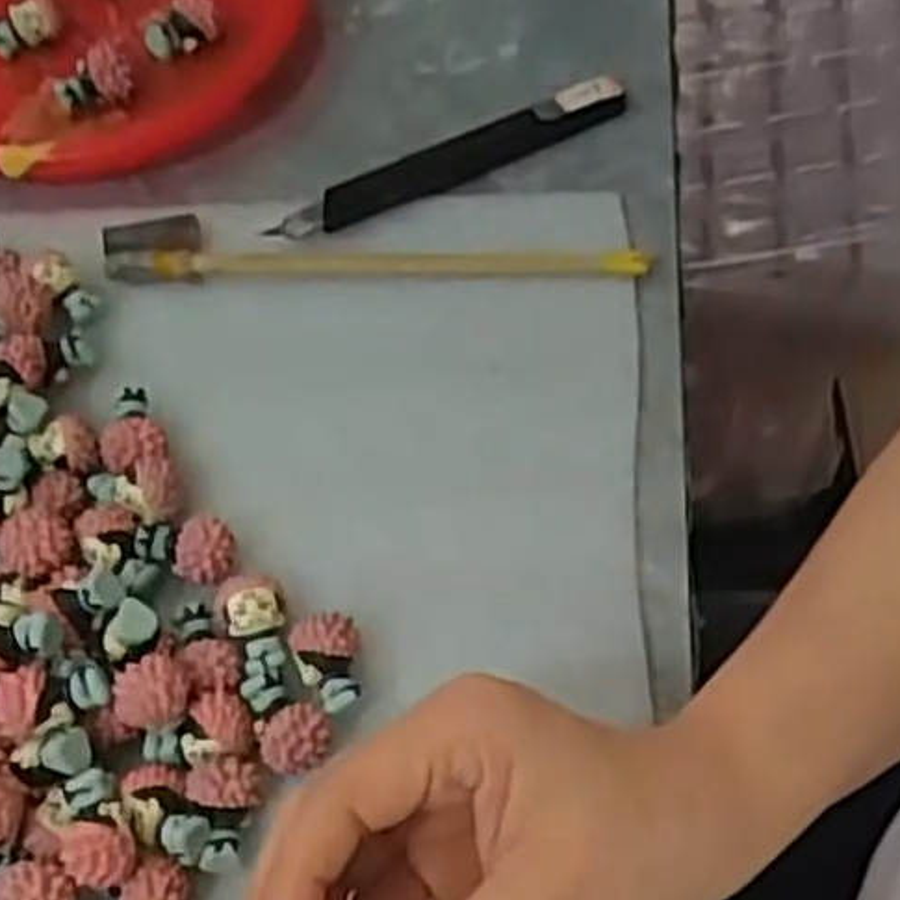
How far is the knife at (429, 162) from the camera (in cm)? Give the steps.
Opposite edges: (274, 236), (626, 90)
Physical span across the line of sight ≈ 13.4 cm
Span in the image = √((626 - 274)² + (236 - 90)²) = 381 px
Focal length ≈ 1260 px
Depth = focal length · physical span / span in the image = 1260 · 13.4 / 381 = 44.3 cm
